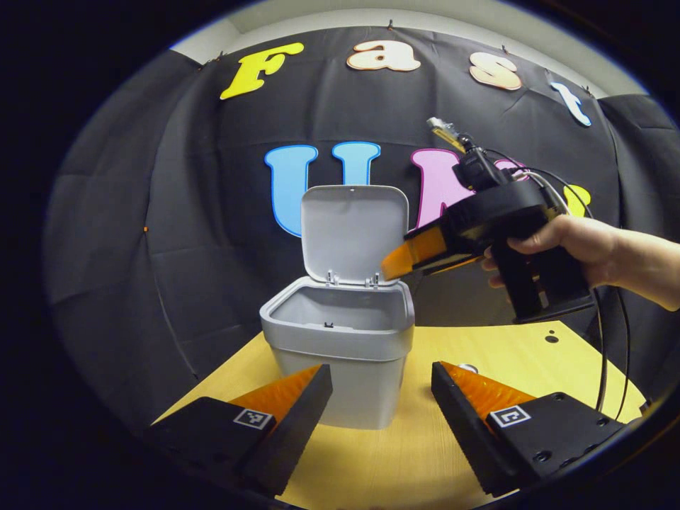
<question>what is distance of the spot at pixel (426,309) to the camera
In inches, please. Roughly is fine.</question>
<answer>27in.</answer>
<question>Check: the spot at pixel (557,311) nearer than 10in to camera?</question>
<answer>Yes.</answer>
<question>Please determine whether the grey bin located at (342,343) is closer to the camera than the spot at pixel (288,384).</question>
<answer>No.</answer>
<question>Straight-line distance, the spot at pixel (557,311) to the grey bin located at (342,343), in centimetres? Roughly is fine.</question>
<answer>21cm.</answer>
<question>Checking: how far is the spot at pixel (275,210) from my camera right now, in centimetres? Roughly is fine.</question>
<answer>64cm.</answer>
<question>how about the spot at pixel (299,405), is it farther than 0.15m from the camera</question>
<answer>No.</answer>
